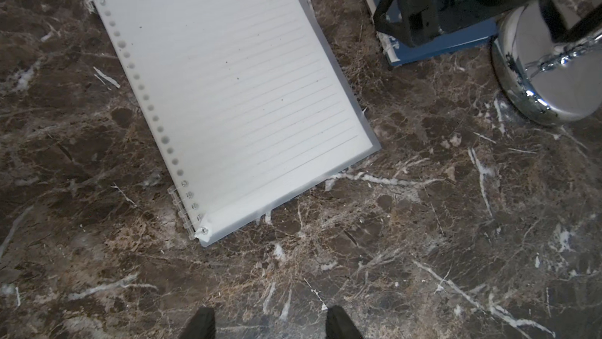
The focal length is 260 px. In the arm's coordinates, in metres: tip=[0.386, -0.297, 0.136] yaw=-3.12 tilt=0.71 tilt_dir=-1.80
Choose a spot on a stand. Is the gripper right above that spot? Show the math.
Stand: pixel (552, 84)
Spot straight below the gripper: (239, 275)
Error right in the picture: about 0.346 m
Error up in the picture: about 0.184 m
Picture right, in the arm's axes = (cos(yaw), sin(yaw)) = (cos(-3.12), sin(-3.12)) = (-1.000, -0.022)
Picture up, in the arm's axes = (-sin(yaw), cos(yaw)) = (0.022, -1.000)
Move = error right * picture right + error up * picture up = 0.346 * (-1.000, -0.022) + 0.184 * (0.022, -1.000) = (-0.342, -0.192) m
Target = tip + move = (0.386, -0.297) + (-0.342, -0.192) = (0.044, -0.489) m
Length of the move = sqrt((-0.342)^2 + (-0.192)^2) = 0.392 m
Lined up (within 0.02 m)? 0.392 >= 0.02, so no
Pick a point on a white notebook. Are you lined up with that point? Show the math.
White notebook: pixel (223, 69)
Spot straight below the gripper: (239, 275)
Error right in the picture: about -0.018 m
Error up in the picture: about 0.170 m
Picture right, in the arm's axes = (cos(yaw), sin(yaw)) = (cos(-3.12), sin(-3.12)) = (-1.000, -0.022)
Picture up, in the arm's axes = (-sin(yaw), cos(yaw)) = (0.022, -1.000)
Move = error right * picture right + error up * picture up = -0.018 * (-1.000, -0.022) + 0.170 * (0.022, -1.000) = (0.022, -0.170) m
Target = tip + move = (0.386, -0.297) + (0.022, -0.170) = (0.408, -0.467) m
Length of the move = sqrt(0.022^2 + (-0.170)^2) = 0.171 m
Lined up (within 0.02 m)? 0.171 >= 0.02, so no
